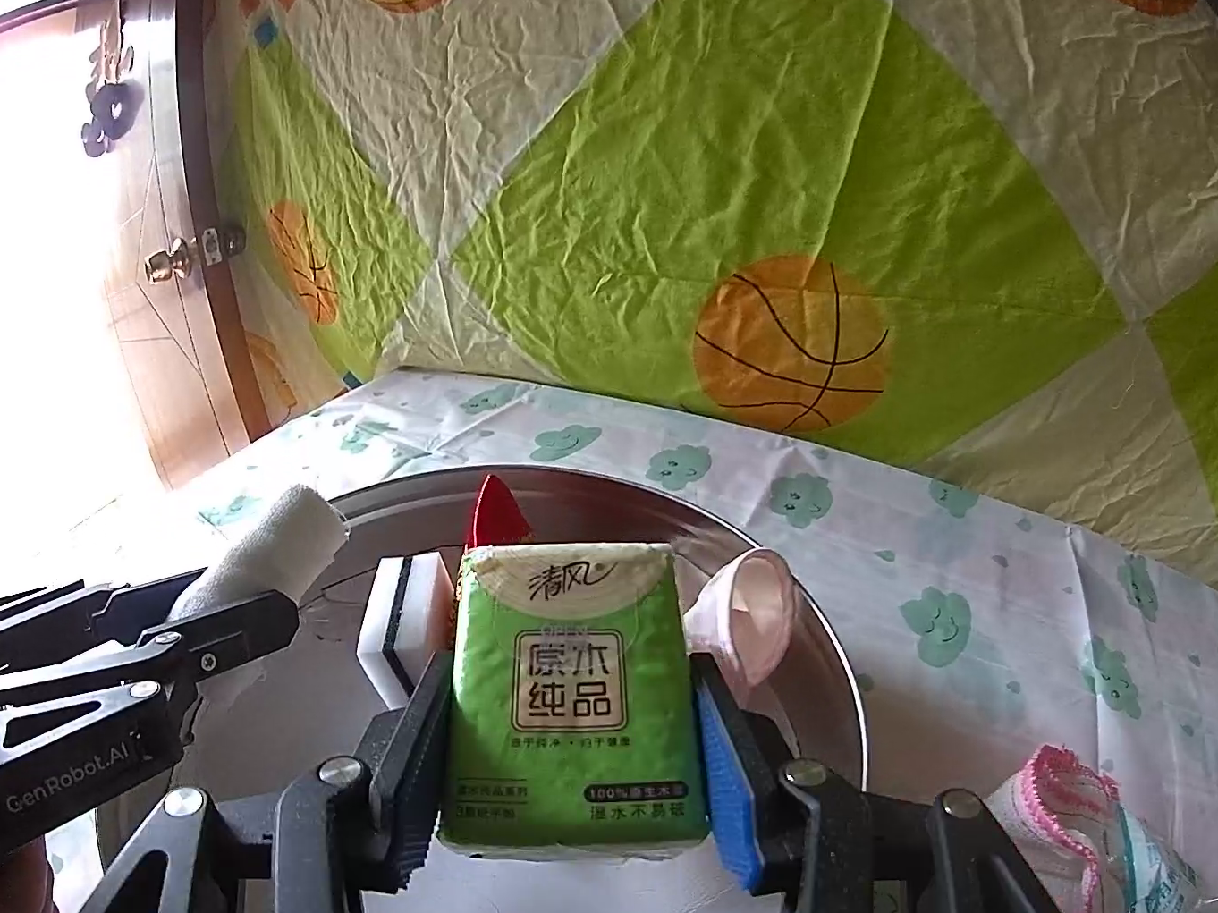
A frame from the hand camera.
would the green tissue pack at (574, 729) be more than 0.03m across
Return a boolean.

True

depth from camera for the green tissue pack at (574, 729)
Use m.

About 0.10m.

